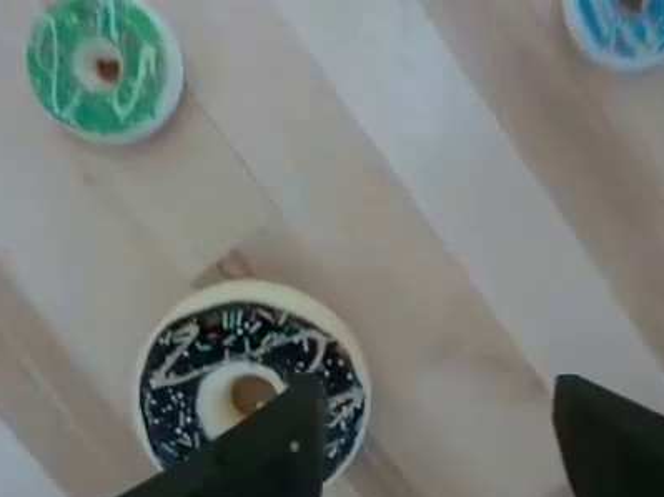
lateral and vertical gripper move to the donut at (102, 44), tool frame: 106 mm to the left / 74 mm up
